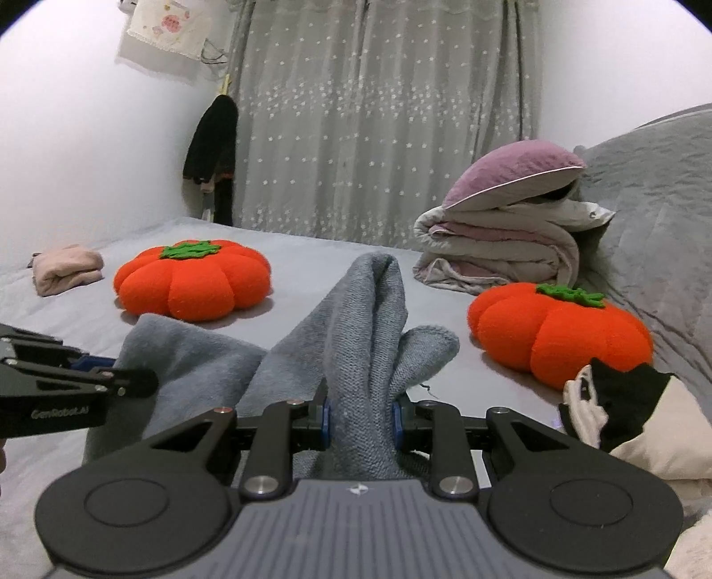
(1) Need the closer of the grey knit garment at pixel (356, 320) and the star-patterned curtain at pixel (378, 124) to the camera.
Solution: Going with the grey knit garment.
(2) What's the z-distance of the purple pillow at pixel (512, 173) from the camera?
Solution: I'd say 0.75 metres.
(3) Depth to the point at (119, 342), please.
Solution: Maybe 0.47 metres.
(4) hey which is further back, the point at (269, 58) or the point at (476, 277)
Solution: It's the point at (269, 58).
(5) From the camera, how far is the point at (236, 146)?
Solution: About 2.49 metres.
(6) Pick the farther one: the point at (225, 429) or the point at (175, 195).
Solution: The farther one is the point at (175, 195).
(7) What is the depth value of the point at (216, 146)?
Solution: Looks like 2.30 metres.
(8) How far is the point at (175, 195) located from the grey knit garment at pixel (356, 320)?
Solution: The distance is about 2.89 metres.
